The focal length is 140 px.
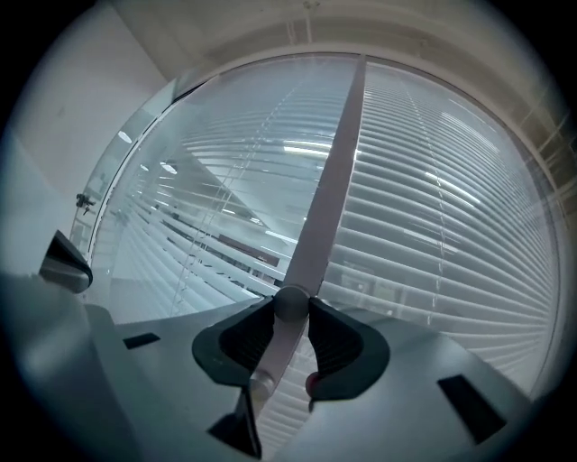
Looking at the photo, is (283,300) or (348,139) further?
(348,139)

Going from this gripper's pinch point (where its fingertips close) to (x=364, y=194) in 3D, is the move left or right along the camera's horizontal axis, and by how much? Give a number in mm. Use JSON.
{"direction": "right", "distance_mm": 94}

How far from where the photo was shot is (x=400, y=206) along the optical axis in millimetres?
130

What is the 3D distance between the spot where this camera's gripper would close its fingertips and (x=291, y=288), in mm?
11

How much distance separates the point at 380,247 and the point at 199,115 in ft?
2.14

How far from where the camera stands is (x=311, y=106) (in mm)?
232

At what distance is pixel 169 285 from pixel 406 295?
314 mm

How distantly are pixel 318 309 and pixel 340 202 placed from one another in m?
0.10

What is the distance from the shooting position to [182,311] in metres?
0.15

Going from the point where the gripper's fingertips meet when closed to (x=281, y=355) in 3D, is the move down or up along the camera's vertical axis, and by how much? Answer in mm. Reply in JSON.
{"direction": "down", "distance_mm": 63}

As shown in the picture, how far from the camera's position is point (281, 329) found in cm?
10.7

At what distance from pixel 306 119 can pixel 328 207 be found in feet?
0.68

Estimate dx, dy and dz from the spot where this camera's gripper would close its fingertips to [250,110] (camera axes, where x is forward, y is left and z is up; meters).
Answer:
(0.170, 0.094, 0.357)

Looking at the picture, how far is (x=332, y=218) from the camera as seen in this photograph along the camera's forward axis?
5.01 inches

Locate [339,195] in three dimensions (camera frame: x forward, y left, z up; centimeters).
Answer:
(13.4, -5.1, 3.5)

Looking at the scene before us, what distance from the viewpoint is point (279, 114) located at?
0.24m

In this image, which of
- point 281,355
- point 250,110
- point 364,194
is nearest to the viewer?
point 281,355

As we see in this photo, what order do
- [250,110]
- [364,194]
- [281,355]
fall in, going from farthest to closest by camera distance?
[250,110]
[364,194]
[281,355]

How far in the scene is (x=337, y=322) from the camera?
71 millimetres

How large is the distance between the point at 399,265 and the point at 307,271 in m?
0.10

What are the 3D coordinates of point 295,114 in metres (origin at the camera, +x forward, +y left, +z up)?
(0.231, -0.012, 0.237)

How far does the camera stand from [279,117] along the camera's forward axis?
0.24m

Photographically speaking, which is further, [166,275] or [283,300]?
[166,275]

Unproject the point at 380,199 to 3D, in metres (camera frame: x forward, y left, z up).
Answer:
(0.138, -0.105, 0.034)

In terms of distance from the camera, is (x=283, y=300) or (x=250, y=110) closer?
(x=283, y=300)

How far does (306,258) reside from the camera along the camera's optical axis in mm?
120

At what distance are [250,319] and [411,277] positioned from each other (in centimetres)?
15.1
